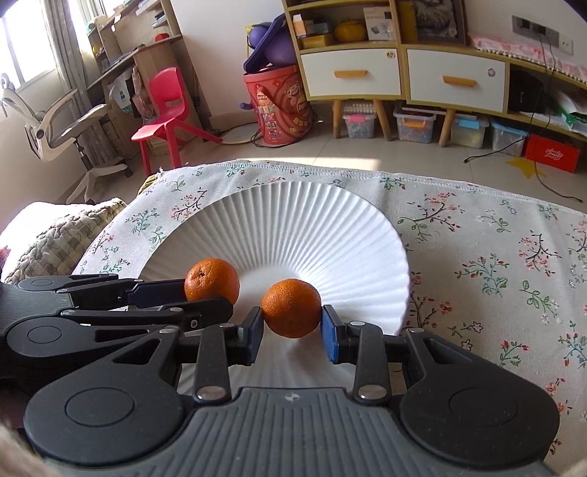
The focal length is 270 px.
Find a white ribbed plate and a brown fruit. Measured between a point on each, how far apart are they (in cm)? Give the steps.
White ribbed plate: at (323, 236), depth: about 21.6 cm
Brown fruit: at (292, 303), depth: about 13.4 cm
Difference in the image plane: about 4.5 cm
Depth difference = 21.6 - 13.4 = 8.2 cm
Straight-line distance = sqrt(difference in the image plane^2 + depth difference^2) = sqrt(4.5^2 + 8.2^2) = 9.4 cm
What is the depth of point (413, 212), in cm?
24.4
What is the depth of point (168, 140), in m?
1.073
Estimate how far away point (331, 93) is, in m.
0.902
